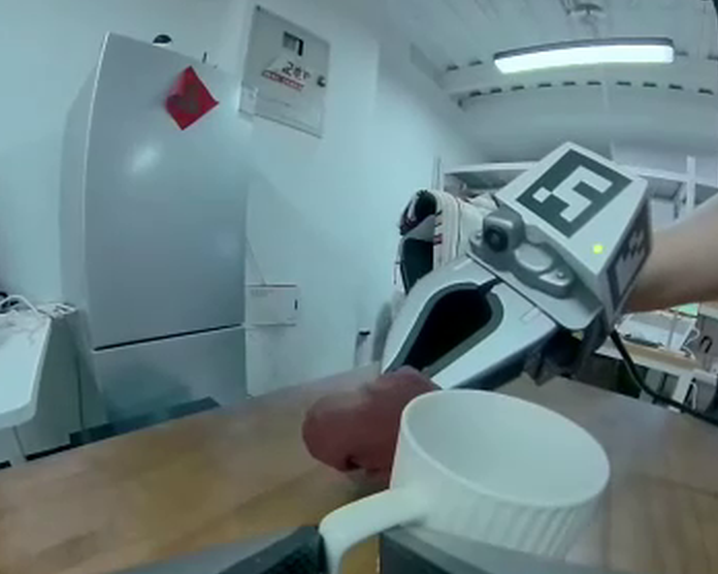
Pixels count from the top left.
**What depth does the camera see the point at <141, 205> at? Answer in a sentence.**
From where the picture was taken, the point at <141, 205> is about 762 millimetres away.

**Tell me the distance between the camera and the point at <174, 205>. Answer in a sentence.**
In this image, the depth of the point at <174, 205> is roughly 841 millimetres.

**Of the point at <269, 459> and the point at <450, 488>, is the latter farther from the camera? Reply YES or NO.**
NO

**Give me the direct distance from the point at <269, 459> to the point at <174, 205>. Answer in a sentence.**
The point at <269, 459> and the point at <174, 205> are 857 millimetres apart.

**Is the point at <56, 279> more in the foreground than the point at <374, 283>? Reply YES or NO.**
YES

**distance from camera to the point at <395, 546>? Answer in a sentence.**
Looking through the camera, the point at <395, 546> is about 77 millimetres away.

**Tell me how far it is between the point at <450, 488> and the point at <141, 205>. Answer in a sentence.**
The point at <450, 488> and the point at <141, 205> sit about 966 millimetres from each other.

